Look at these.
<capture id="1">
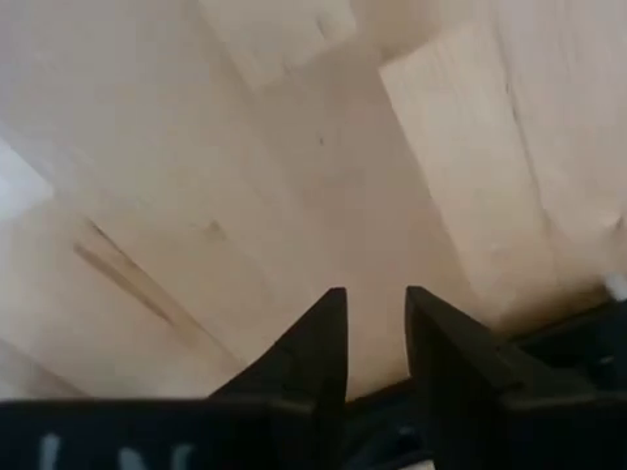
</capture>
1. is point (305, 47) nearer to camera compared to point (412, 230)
Yes.
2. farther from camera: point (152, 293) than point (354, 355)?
No.
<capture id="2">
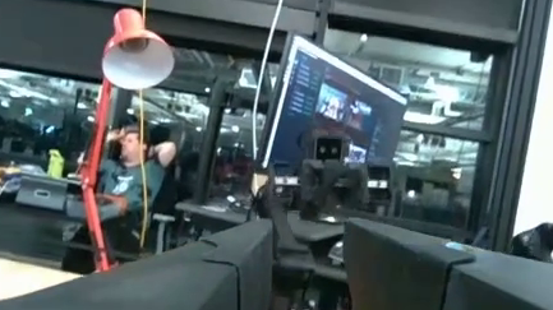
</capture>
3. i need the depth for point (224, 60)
Approx. 274.0 cm.
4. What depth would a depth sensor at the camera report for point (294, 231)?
Approx. 70.3 cm.
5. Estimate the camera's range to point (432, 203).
Approx. 275.3 cm.
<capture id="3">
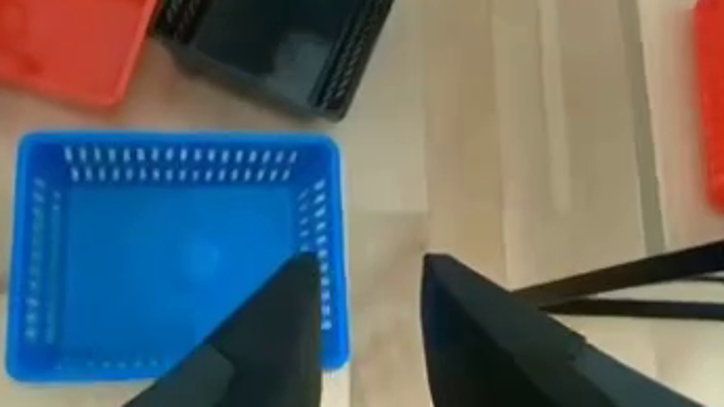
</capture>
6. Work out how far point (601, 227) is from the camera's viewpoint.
Approx. 44.8 cm.
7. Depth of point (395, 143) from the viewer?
Approx. 42.2 cm.
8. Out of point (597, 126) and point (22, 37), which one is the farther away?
Point (597, 126).
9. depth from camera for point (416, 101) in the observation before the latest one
Approx. 274.9 cm.
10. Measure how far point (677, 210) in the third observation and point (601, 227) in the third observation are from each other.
Approx. 17.0 cm.
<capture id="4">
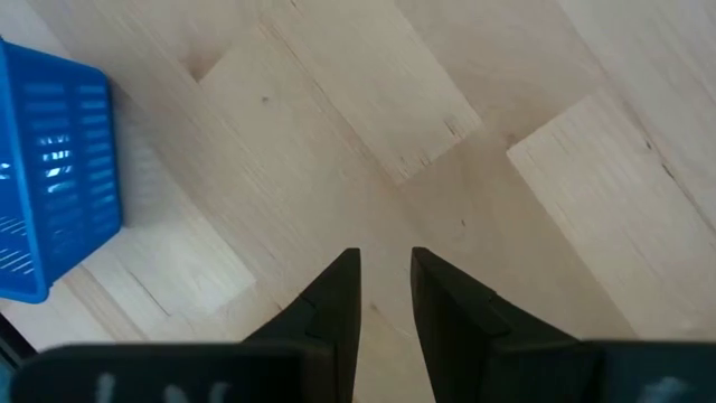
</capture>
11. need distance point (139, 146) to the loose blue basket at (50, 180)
Approx. 4.9 cm.
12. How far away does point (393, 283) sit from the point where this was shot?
Approx. 18.3 cm.
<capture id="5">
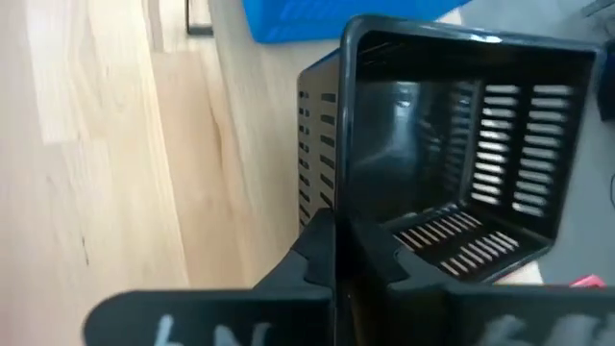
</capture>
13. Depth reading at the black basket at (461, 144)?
Approx. 19.9 cm.
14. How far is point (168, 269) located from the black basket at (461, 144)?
Approx. 26.1 cm.
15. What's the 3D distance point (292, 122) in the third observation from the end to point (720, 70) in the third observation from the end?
Approx. 22.1 cm.
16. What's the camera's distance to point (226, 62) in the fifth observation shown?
Approx. 18.9 cm.
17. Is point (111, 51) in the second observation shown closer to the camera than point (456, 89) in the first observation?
No.
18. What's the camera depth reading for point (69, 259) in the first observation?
Approx. 20.7 cm.
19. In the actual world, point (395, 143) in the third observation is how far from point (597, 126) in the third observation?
Approx. 14.2 cm.
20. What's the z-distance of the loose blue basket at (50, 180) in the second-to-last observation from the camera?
Approx. 15.4 cm.
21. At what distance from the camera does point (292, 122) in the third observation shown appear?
Approx. 40.5 cm.
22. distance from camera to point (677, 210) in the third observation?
Approx. 28.1 cm.
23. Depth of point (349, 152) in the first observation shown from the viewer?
Approx. 18.1 cm.
